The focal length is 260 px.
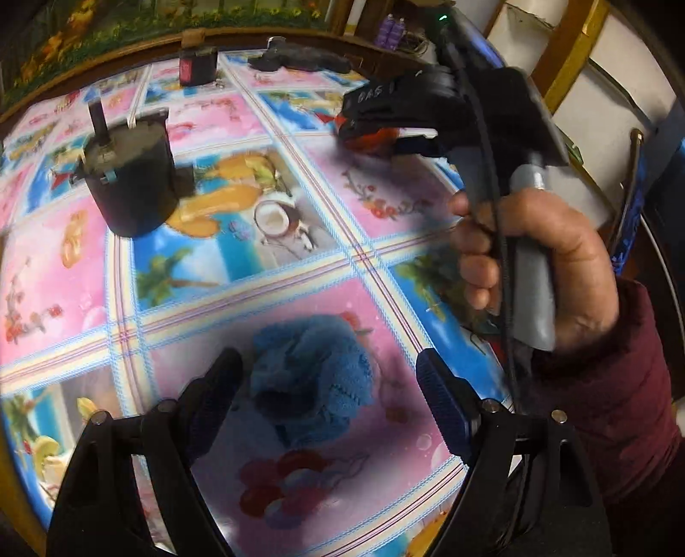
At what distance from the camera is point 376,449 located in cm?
11.2

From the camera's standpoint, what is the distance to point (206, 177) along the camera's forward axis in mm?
175

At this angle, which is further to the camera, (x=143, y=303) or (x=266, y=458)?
(x=143, y=303)

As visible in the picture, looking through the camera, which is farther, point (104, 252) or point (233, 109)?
point (233, 109)

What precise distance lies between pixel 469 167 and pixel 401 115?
0.156 ft

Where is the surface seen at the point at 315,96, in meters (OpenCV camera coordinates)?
(-0.019, -0.250, 0.296)

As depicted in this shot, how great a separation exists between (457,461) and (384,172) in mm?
237

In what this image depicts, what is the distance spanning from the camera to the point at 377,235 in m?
0.183

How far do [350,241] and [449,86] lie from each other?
0.375 feet

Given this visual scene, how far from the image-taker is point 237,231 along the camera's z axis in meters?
0.157

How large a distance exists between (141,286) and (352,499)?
15.8cm

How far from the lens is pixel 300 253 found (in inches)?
6.28

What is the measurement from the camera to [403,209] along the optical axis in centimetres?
20.6

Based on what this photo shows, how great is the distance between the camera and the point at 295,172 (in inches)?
7.76

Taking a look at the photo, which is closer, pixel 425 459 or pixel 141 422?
pixel 141 422

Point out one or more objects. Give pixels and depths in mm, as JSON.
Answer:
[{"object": "desk", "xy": [300, 266], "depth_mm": 155}, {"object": "dark motor", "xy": [129, 180], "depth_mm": 102}, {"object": "blue cloth", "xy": [311, 377], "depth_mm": 120}]

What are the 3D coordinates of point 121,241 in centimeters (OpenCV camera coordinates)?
(-13.5, -2.6, 13.2)

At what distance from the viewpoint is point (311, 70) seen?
355 mm
